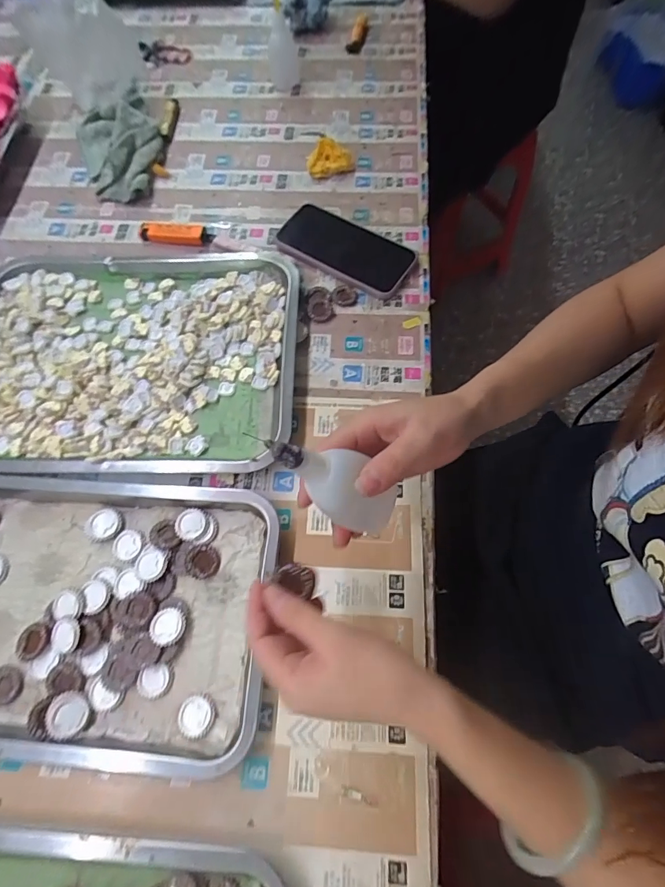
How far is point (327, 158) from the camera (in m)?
0.517
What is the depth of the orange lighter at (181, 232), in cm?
50.7
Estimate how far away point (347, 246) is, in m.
0.477
